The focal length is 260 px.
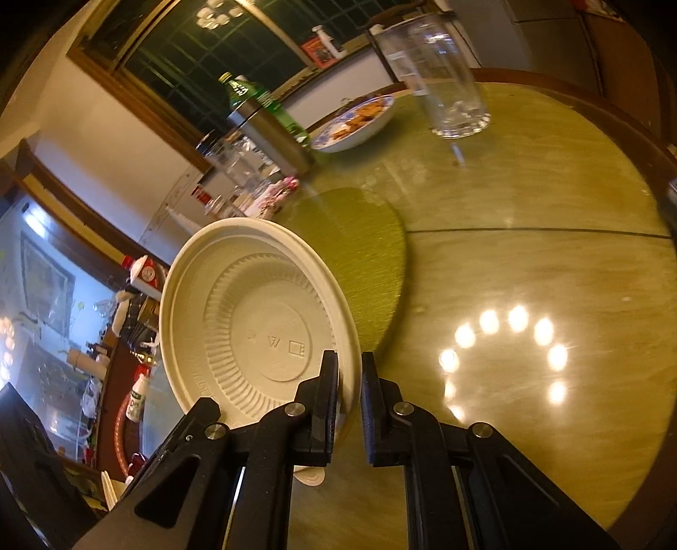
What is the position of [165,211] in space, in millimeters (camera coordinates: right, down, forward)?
(-1329, -585, 1515)

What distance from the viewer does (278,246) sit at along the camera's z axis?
0.403 feet

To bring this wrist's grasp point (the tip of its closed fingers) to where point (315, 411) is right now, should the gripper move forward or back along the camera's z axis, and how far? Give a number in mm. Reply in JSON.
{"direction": "back", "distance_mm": 47}

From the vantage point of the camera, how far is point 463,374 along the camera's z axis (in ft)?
0.53

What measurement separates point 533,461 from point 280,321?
18.8cm

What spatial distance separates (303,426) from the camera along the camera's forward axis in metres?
0.08

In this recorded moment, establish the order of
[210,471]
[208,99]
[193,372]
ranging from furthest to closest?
[208,99]
[193,372]
[210,471]

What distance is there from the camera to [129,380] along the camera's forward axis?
3.399 ft

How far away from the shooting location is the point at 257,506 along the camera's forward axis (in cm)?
4.1

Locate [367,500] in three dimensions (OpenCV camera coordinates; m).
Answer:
(0.016, 0.155, 0.146)

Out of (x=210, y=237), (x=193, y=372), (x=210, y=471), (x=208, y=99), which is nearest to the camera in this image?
(x=210, y=471)

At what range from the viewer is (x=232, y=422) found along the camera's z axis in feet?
0.49

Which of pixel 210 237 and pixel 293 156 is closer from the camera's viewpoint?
pixel 210 237

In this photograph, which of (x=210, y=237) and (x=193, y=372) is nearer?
(x=210, y=237)

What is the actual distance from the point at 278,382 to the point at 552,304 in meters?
0.20

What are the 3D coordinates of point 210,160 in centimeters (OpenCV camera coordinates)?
(-32.0, -30.9, 49.6)

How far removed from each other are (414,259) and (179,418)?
1.468 ft

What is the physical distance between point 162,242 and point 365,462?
2.18 m

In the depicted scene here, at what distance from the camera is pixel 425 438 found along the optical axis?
6.5 centimetres

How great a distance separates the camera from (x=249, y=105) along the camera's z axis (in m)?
0.36

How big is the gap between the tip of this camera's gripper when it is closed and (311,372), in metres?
0.04

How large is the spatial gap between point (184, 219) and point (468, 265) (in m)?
0.42

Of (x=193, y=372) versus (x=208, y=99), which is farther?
(x=208, y=99)

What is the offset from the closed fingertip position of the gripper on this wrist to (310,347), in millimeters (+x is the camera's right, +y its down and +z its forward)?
(-23, -2, 28)

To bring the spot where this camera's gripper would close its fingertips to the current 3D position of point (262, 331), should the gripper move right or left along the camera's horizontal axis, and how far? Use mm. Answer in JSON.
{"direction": "left", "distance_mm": 57}

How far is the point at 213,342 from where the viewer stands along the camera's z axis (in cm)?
17.0

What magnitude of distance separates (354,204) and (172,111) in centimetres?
177.2
